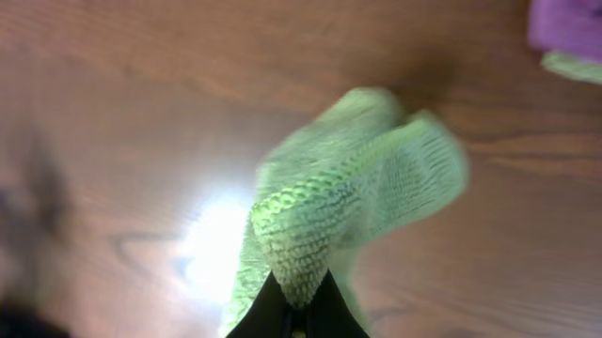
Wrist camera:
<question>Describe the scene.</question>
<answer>A pale, greenish piece of fabric lies crumpled on a brown wooden surface, with the dark tips of a gripper at its near end. Part of a purple item shows in the top right corner, and there are dark, blurry shapes along the left edge. A bright reflection shines on the wood.</answer>
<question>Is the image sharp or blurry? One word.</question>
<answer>Blurry</answer>
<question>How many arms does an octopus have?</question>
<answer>Eight</answer>
<question>What distance is the purple cloth @ (567,26) from the camera at?</question>
<answer>The scene depth at the purple cloth @ (567,26) is 0.255 m.</answer>
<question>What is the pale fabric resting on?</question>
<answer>A brown wooden surface</answer>
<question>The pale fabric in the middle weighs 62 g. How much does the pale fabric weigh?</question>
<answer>62 g</answer>
<question>How far is the spot at (243,20) from where the picture was taken?</question>
<answer>The distance between the lens and the spot at (243,20) is 0.339 m.</answer>
<question>From where this photo was taken, how far away is the spot at (379,84)?</question>
<answer>In camera coordinates, the spot at (379,84) has a depth of 0.318 m.</answer>
